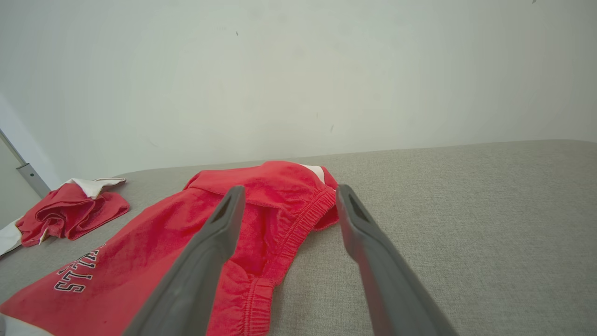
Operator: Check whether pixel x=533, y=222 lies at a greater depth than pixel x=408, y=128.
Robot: No.
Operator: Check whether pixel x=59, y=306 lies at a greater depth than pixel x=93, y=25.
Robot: No.
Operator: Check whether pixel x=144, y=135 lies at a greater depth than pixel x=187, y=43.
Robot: Yes.
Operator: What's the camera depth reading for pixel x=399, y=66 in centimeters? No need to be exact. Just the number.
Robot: 45
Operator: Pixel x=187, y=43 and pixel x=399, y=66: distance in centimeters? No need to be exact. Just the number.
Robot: 47
